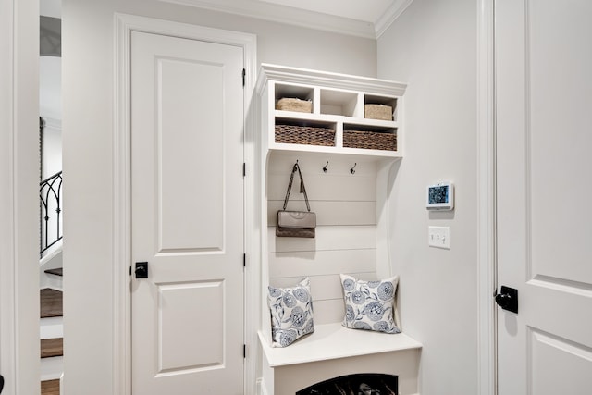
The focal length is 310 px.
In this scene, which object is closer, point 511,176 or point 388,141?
point 511,176

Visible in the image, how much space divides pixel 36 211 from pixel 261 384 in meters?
1.72

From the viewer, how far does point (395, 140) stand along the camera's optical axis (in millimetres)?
1972

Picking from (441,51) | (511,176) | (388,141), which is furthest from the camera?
(388,141)

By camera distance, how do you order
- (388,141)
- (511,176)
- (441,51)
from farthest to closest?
(388,141) > (441,51) > (511,176)

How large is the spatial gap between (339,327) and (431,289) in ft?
2.23

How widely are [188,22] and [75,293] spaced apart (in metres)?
1.76

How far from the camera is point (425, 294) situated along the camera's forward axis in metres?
1.75

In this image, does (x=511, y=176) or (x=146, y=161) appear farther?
(x=146, y=161)

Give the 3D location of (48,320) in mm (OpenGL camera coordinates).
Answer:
(-2034, -1011, -2518)

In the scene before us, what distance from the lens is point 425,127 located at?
1766 millimetres

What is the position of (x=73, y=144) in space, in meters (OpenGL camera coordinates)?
(-1.26, 0.30, -1.73)

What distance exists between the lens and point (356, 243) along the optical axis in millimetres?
2193

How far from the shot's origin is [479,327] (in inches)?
54.9

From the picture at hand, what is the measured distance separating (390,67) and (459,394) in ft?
6.50

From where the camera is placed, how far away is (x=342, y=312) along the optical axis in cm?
214

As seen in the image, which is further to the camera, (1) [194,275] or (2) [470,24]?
(1) [194,275]

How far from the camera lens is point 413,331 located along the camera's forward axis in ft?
6.06

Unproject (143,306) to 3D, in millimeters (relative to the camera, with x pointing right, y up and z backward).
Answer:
(-912, -654, -1835)

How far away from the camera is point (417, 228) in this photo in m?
1.82

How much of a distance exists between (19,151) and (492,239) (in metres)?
1.68

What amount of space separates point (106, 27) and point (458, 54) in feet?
6.42

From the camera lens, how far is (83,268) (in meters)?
1.74
